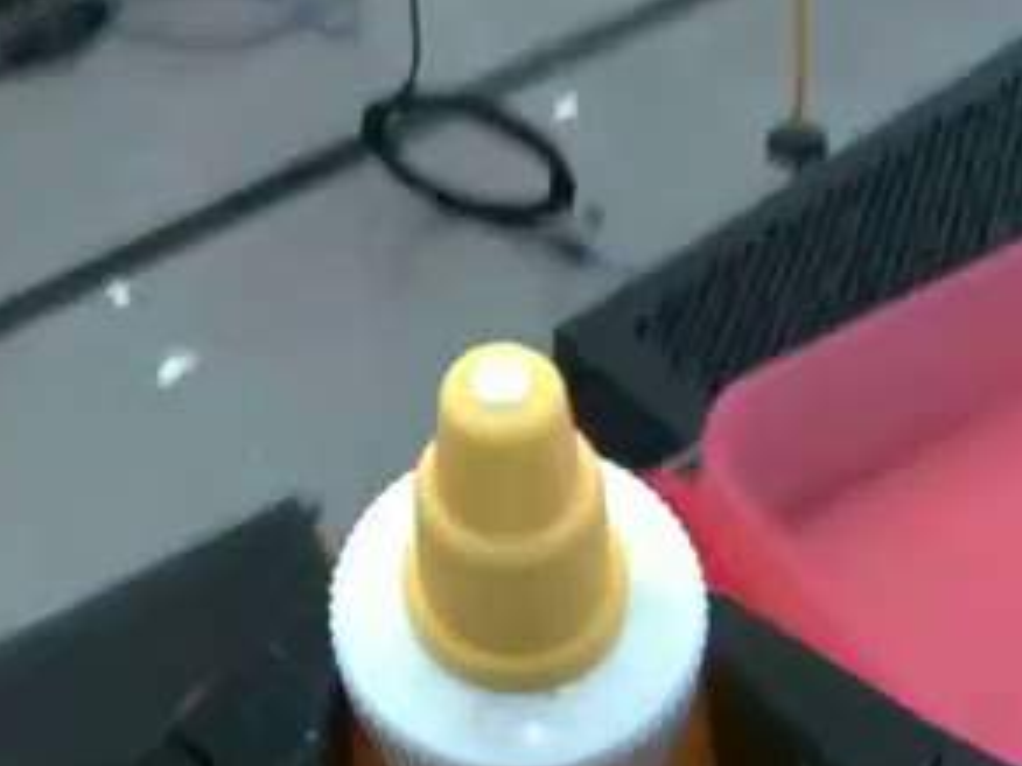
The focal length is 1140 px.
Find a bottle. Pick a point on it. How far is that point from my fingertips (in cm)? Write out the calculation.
Where the fingertips would meet: at (524, 635), depth ≈ 11.0 cm
Bottle: at (516, 578), depth ≈ 7.9 cm
Forward = object depth - fingertip depth = 7.9 - 11.0 = -3.1 cm
Right of the fingertips ≈ -0.3 cm
Down from the fingertips ≈ -0.9 cm
Distance = √(forward² + right² + down²) = √((-3.1)² + (-0.3)² + (-0.9)²) = 3.2 cm
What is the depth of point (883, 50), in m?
1.68
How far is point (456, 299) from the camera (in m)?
1.44
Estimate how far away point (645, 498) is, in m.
0.09
